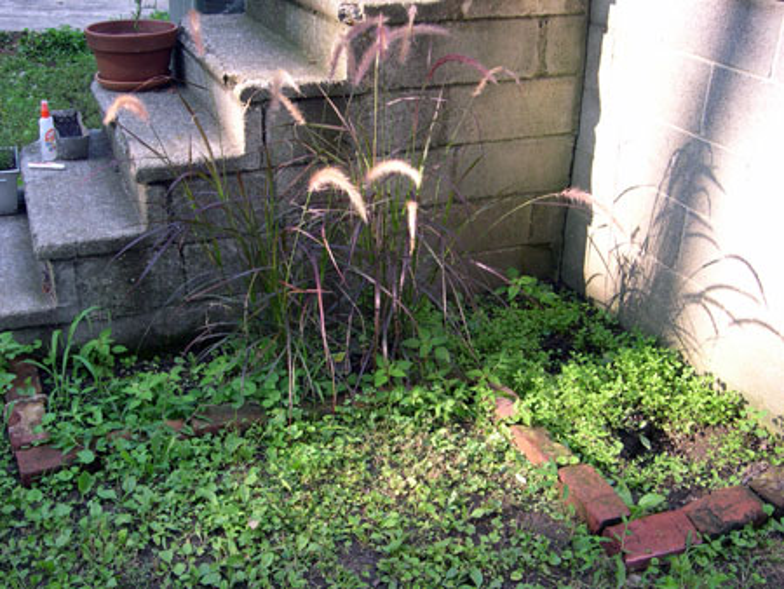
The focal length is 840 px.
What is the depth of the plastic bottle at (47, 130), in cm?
360.0
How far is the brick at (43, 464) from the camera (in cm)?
247.1
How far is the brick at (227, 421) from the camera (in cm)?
268.9
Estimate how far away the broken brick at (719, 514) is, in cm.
234.0
